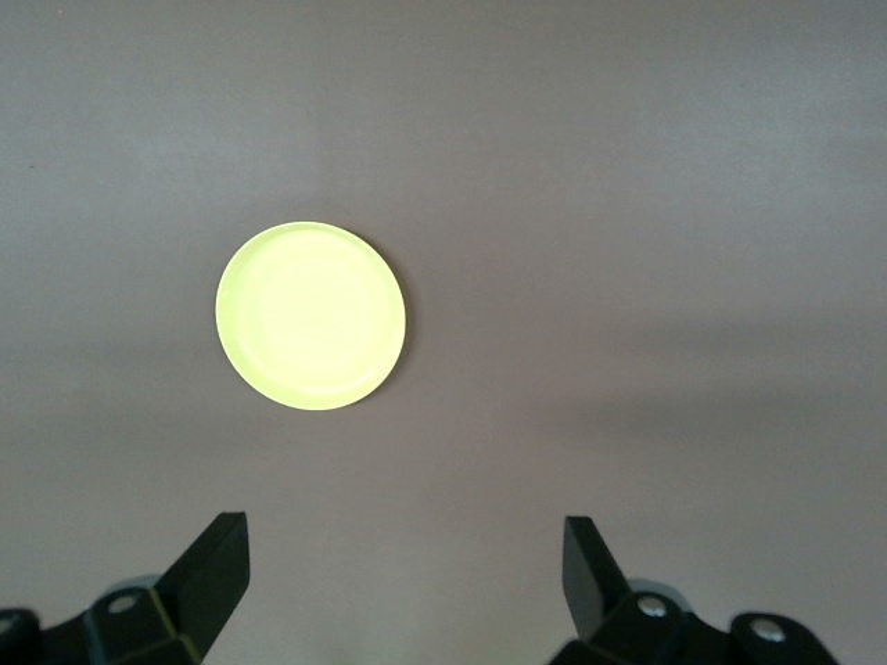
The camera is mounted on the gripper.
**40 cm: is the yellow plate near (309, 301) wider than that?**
no

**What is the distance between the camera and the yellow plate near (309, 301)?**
around 52.8 cm

